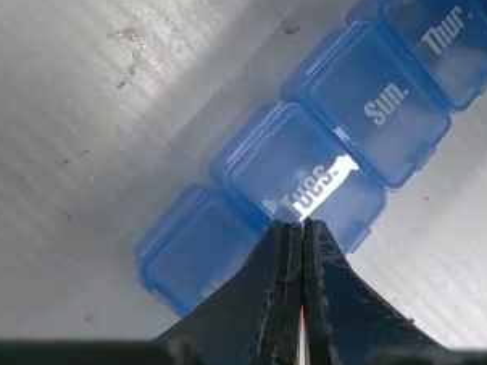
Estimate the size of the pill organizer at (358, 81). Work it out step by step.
True size ~ 4.1 cm
Edges: (318, 49), (434, 151)
Apparent size = sqrt((434 - 318)**2 + (151 - 49)**2) = 154 px
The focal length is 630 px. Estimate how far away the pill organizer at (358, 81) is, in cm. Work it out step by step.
Depth = focal length * true size / apparent size = 630 * 4.1 / 154 = 16.8 cm
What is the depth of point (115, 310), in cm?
16.2
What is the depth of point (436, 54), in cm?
16.6
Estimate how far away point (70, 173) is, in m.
0.156
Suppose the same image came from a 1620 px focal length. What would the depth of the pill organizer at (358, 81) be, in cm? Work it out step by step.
Depth = focal length * true size / apparent size = 1620 * 4.1 / 154 = 43.1 cm
